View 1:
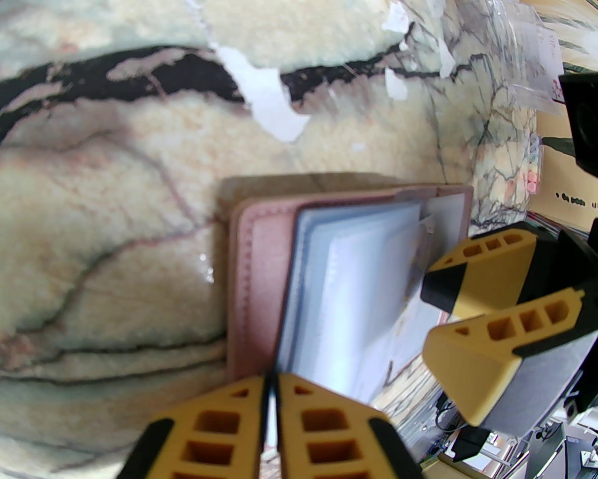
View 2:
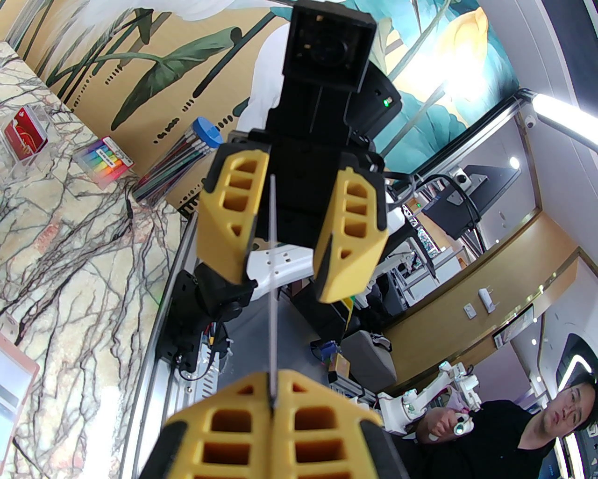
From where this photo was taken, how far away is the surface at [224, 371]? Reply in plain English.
It's 49.1 cm away.
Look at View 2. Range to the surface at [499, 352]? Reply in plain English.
It's about 285.0 cm away.
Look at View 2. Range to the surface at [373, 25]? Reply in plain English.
That's 11.8 cm.
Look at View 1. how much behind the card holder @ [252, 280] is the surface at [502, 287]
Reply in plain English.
3.9 cm more distance.
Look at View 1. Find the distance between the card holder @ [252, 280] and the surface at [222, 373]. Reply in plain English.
It comes to 3.3 cm.
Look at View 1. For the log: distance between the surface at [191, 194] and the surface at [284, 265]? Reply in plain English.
Roughly 2.9 cm.
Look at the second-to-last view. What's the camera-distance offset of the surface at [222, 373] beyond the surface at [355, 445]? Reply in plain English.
I'd say 3.0 cm.
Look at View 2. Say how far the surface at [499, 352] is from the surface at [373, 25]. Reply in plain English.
~428.6 cm
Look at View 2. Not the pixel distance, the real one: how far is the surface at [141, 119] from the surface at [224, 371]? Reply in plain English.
54.9 cm
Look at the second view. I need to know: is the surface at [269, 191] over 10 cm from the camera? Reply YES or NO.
YES
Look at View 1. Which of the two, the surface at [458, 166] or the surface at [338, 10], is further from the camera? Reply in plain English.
The surface at [458, 166] is farther.
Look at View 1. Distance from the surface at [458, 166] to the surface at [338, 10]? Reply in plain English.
11.1 cm
